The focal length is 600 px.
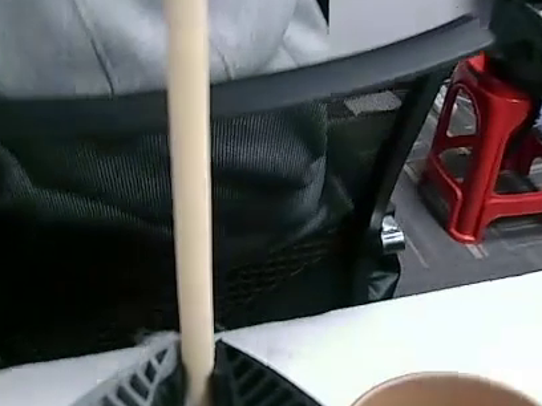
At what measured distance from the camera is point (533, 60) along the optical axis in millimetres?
1289

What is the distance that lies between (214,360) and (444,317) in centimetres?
30.9

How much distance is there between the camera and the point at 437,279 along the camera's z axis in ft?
4.254

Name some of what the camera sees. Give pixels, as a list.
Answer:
- chopstick (186, 124)

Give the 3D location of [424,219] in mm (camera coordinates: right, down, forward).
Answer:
(349, 39, 1430)

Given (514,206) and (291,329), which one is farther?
(514,206)

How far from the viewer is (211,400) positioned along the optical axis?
12.1cm

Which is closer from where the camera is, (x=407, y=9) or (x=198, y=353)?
(x=198, y=353)

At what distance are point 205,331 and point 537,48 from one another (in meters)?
1.337

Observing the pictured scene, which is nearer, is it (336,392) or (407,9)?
(336,392)

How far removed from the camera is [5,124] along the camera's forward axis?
0.401 m

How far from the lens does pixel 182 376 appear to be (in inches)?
4.65

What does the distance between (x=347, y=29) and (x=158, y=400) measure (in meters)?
1.979

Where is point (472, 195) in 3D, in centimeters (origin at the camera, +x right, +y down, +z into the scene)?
(43.2, -1.4, 136.3)

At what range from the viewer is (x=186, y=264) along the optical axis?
0.116 meters

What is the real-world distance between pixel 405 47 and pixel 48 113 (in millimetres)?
258

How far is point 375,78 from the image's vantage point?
1.440 feet

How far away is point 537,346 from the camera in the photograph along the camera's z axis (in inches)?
15.35
